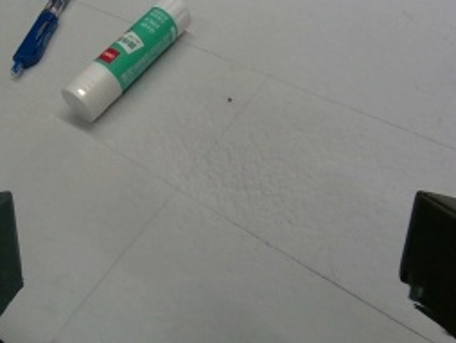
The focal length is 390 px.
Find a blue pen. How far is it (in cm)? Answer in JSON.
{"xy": [27, 56], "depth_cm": 27.1}
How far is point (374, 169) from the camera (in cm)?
19.4
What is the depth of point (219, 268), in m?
0.182
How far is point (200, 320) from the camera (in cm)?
17.2
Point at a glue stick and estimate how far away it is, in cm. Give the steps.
Pixel: (117, 69)
Endpoints: (114, 41), (142, 71)
Span in the image = √((142 − 114)² + (71 − 41)²) = 41 px
Real span ≈ 2.4 cm
Depth = focal length × real span / span in the image = 390 × 2.4 / 41 = 22.8 cm
